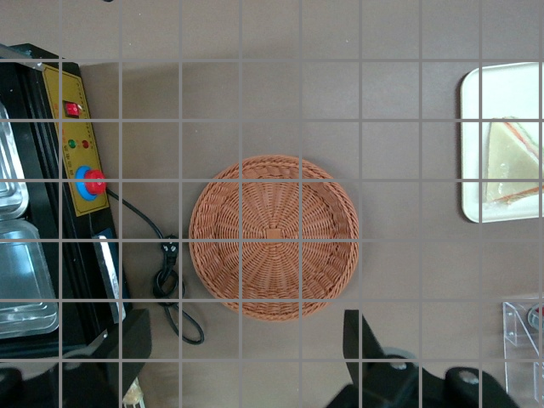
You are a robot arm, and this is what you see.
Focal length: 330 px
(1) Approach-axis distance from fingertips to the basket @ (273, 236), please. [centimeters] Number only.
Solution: 43.0
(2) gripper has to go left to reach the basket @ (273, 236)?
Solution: no
